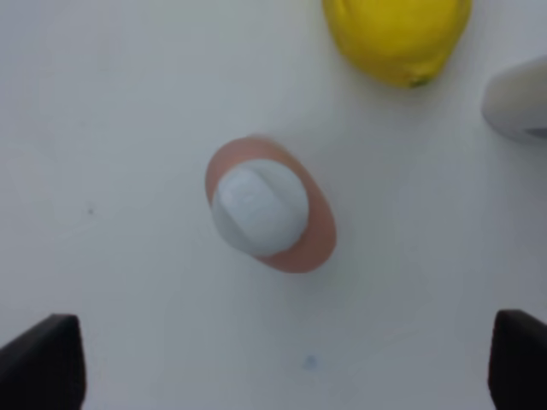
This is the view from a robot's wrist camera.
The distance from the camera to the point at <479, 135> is two hundred forty-eight millimetres.
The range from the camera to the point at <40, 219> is two hundred fifty-nine millimetres.
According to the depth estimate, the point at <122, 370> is two hundred sixty-nine millimetres from the camera.
